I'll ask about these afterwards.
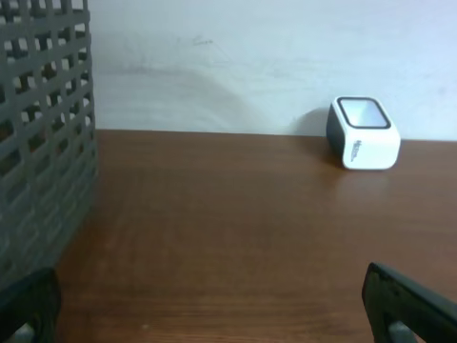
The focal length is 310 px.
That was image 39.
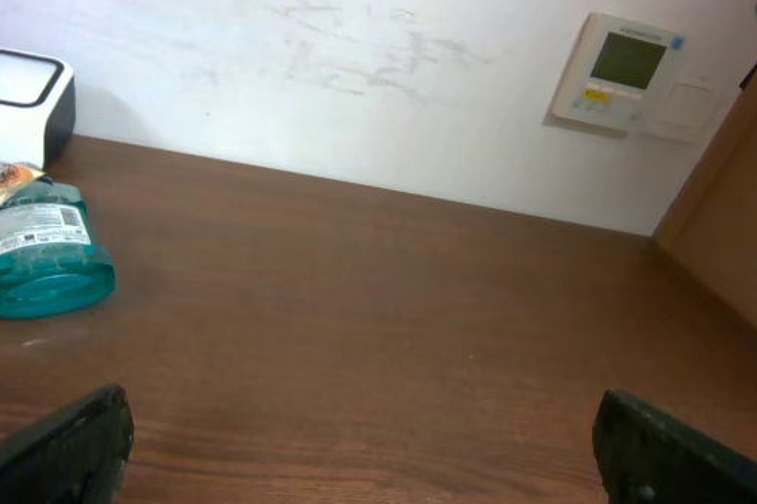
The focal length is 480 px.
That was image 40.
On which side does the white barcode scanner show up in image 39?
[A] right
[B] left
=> [A]
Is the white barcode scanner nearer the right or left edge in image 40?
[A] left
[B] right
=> [A]
